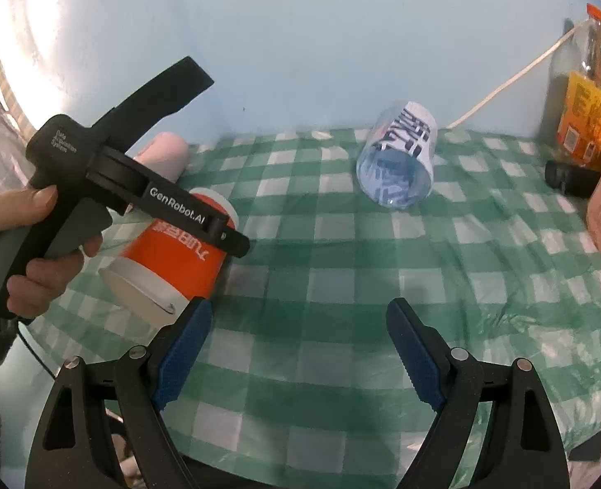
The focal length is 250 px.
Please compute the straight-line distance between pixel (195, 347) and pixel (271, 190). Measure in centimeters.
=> Roughly 22 centimeters.
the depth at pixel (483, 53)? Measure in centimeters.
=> Roughly 19 centimeters.
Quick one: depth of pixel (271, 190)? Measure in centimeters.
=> It's roughly 28 centimeters from the lens.
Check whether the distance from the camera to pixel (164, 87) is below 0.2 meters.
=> Yes.
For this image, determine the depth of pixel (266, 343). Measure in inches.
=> That's 7 inches.
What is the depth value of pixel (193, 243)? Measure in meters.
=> That's 0.16 meters.
